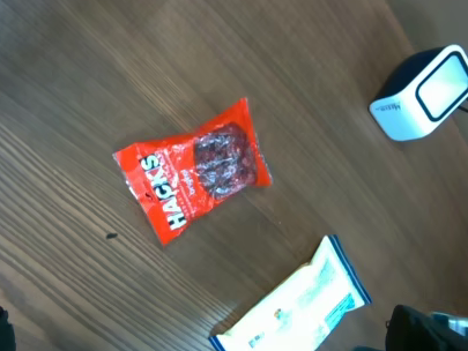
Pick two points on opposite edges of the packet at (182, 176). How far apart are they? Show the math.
Real size ≈ 15.3 cm
Opposite edges: (138, 199), (256, 140)
Size in the image = √((256 − 138)² + (199 − 140)²) = 132 px
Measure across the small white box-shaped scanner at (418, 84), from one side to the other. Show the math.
Real size ≈ 10.2 cm
Opposite edges: (399, 65), (447, 115)
Size in the image = √((447 − 399)² + (115 − 65)²) = 69 px
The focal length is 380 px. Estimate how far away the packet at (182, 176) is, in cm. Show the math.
Distance = focal length × real size ÷ size in the image = 380 × 15.3 ÷ 132 = 44.0 cm
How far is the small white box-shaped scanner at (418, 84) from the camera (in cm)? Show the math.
Distance = focal length × real size ÷ size in the image = 380 × 10.2 ÷ 69 = 56.2 cm
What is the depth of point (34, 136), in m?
0.368
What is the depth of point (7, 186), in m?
0.361
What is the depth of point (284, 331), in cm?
51.2
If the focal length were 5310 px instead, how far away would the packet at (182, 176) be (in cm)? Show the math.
Distance = focal length × real size ÷ size in the image = 5310 × 15.3 ÷ 132 = 615.5 cm
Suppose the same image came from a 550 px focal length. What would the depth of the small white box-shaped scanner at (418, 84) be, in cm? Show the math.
Distance = focal length × real size ÷ size in the image = 550 × 10.2 ÷ 69 = 81.3 cm
